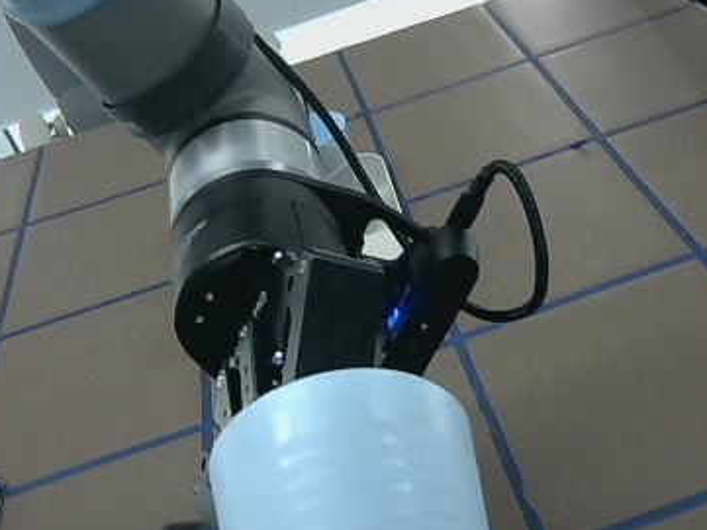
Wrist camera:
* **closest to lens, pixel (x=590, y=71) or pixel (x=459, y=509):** pixel (x=459, y=509)
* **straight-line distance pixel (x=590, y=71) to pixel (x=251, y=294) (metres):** 0.884
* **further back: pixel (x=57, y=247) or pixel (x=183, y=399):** pixel (x=57, y=247)
